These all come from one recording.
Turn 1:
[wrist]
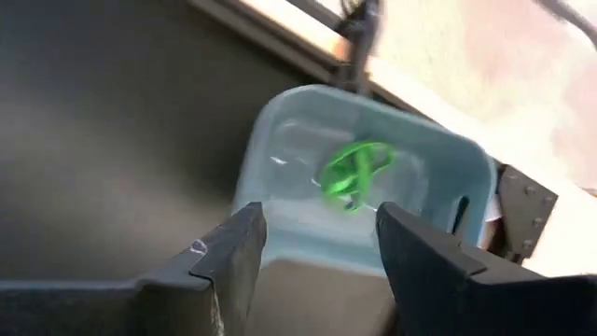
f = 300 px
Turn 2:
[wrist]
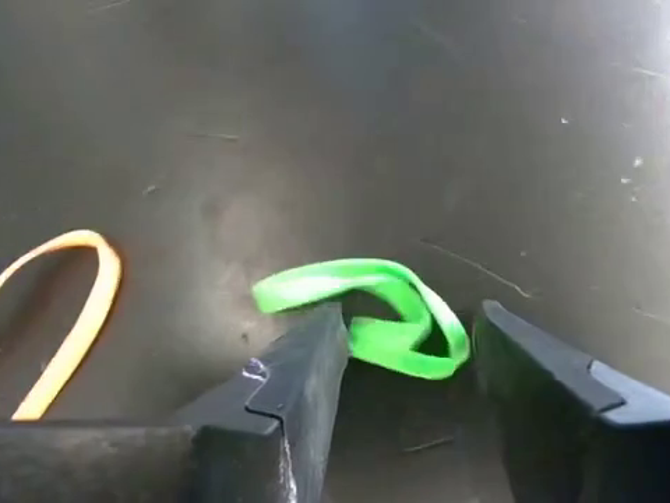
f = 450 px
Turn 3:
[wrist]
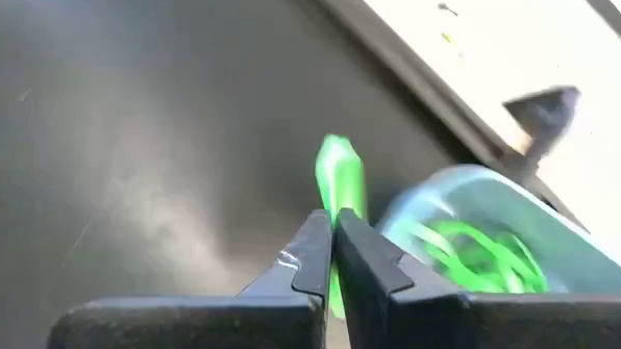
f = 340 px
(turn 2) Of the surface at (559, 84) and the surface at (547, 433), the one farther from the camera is the surface at (559, 84).
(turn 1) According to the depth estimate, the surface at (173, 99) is twenty-two centimetres from the camera.
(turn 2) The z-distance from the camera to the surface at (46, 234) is thirteen centimetres.
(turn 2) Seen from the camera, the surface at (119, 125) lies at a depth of fourteen centimetres.
